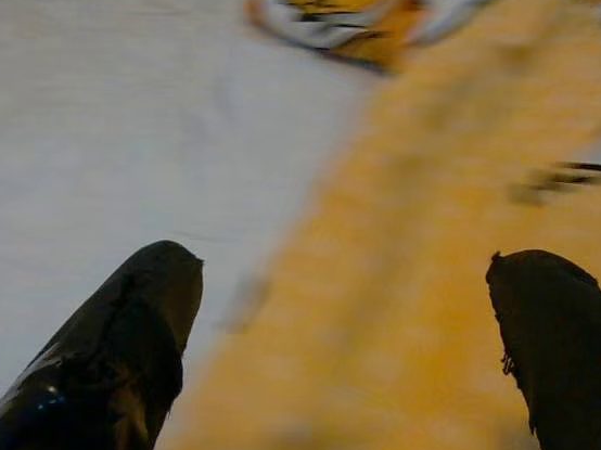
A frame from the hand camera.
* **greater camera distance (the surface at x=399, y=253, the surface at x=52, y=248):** The surface at x=52, y=248.
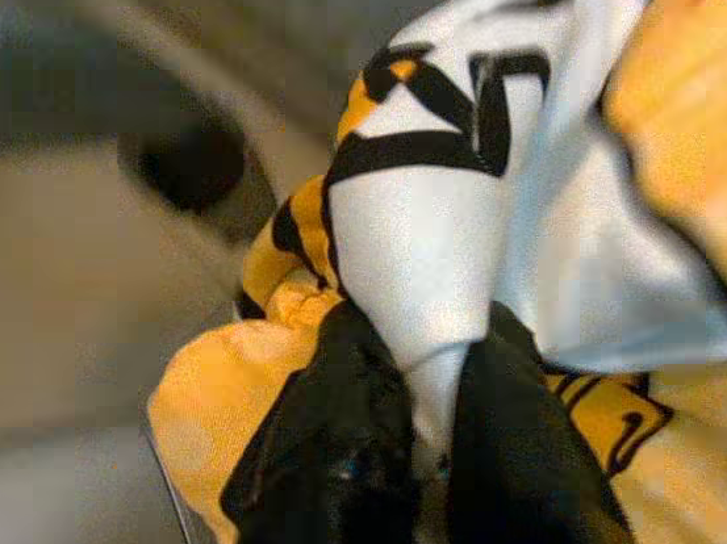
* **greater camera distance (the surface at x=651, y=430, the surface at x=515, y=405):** The surface at x=651, y=430.
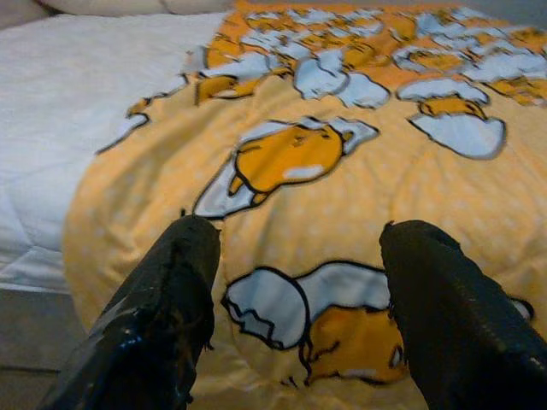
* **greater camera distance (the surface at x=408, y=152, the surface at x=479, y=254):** The surface at x=408, y=152.
